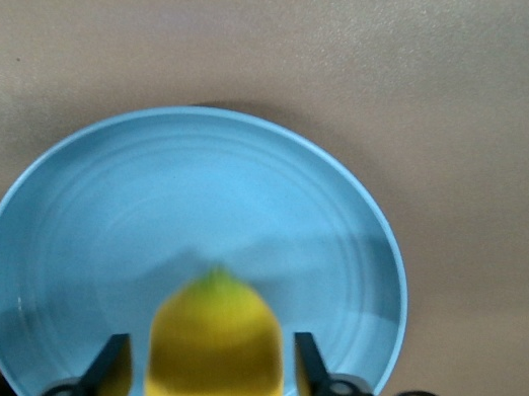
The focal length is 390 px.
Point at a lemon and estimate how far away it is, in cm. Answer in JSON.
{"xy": [215, 365], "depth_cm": 14.0}
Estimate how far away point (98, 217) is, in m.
0.181
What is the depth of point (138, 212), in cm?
18.2
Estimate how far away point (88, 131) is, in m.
0.150
